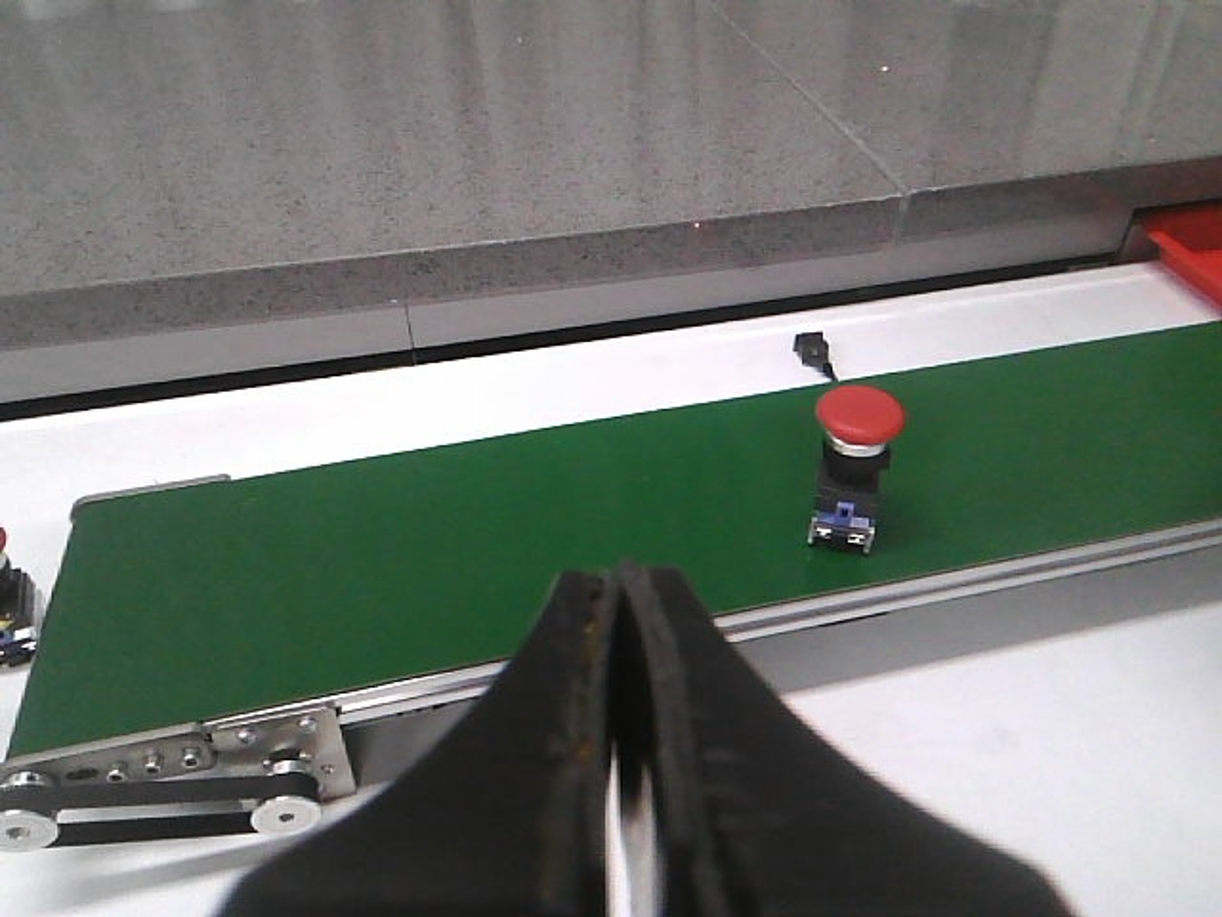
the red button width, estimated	3.8 centimetres
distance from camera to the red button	41.7 centimetres
